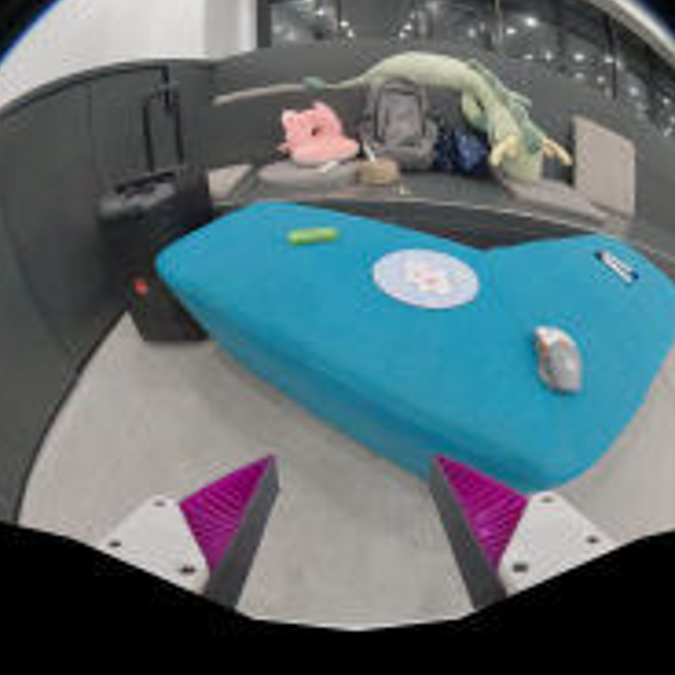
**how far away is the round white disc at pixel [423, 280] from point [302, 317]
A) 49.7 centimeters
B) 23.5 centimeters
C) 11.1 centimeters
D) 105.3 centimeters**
B

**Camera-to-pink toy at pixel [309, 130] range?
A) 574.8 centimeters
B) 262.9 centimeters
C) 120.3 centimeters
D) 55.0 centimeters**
C

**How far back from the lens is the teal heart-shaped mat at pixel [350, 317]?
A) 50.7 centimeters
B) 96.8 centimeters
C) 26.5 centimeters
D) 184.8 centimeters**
A

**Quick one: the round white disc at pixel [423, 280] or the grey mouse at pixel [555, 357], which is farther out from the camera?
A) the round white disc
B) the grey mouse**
A

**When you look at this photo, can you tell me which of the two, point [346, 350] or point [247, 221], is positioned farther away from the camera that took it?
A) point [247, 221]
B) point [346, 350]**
A

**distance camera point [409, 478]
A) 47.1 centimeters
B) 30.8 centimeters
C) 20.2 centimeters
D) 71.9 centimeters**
D

